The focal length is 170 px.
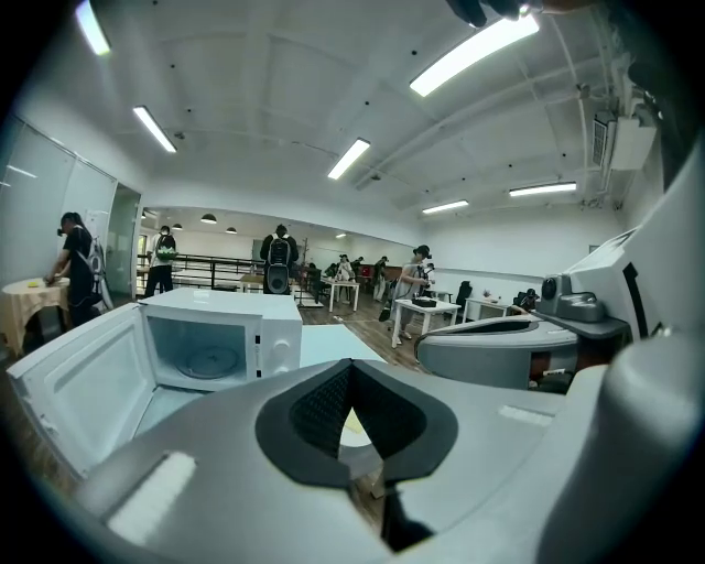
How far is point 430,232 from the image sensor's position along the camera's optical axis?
208.63 inches

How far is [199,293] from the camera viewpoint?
43.3 centimetres

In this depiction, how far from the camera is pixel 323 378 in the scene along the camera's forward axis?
0.08m

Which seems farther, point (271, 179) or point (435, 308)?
point (271, 179)

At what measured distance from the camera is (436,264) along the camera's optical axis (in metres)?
5.06

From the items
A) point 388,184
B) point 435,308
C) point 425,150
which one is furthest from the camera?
point 388,184

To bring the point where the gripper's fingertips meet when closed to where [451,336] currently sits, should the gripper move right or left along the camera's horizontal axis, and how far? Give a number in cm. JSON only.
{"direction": "right", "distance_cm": 5.8}

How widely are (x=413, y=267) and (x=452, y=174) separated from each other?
94.59 inches

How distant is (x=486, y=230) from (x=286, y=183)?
5142 mm

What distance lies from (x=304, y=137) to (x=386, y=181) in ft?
6.96

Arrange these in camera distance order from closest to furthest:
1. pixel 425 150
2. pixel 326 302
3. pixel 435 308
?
1. pixel 435 308
2. pixel 425 150
3. pixel 326 302

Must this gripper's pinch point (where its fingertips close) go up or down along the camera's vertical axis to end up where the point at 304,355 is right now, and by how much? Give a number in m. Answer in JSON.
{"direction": "down", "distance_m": 0.267}

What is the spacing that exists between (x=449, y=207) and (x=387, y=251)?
2497mm

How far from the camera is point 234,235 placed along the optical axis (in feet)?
12.94

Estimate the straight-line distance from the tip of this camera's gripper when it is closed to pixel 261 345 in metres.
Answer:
0.35

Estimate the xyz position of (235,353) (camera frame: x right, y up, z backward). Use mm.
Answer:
(-398, -257, -476)

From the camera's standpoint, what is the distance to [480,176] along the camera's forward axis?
102.00 inches

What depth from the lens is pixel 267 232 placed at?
4281 mm

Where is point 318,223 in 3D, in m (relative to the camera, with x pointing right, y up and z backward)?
(-0.765, 1.322, -3.802)

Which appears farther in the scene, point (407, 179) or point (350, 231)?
point (350, 231)

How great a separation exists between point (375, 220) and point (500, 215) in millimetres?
3402

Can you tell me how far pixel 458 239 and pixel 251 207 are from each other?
5.48 m

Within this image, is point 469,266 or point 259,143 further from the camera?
point 469,266

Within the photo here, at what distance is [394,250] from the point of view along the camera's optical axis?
550.2 centimetres

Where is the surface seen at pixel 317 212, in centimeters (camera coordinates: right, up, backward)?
(-78.9, 158.1, -374.8)

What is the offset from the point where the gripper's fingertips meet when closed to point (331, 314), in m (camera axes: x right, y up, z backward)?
(-0.469, -0.775, -3.635)

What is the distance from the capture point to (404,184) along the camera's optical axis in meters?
3.69
